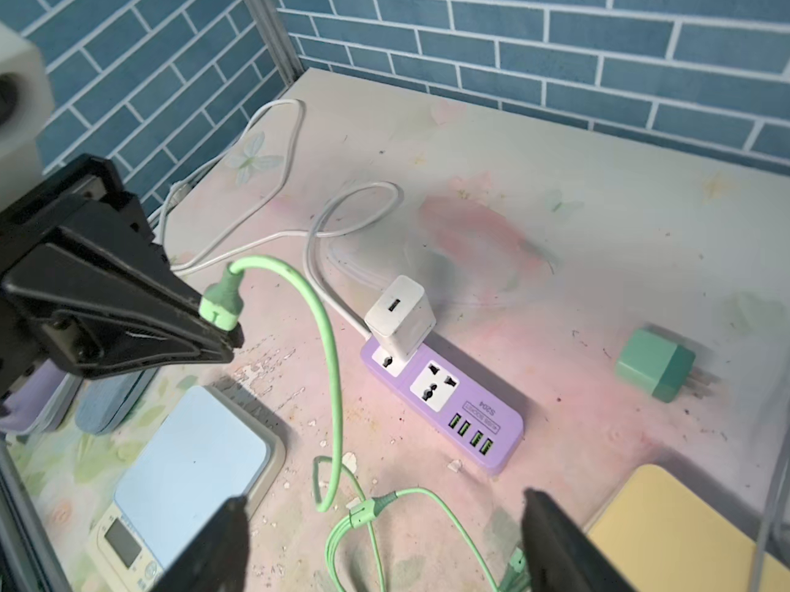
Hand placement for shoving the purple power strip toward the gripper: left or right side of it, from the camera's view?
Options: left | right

right

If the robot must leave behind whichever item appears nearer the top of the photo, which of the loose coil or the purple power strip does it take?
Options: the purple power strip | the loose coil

the loose coil

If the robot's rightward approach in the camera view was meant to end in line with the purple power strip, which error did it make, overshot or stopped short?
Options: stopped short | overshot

stopped short

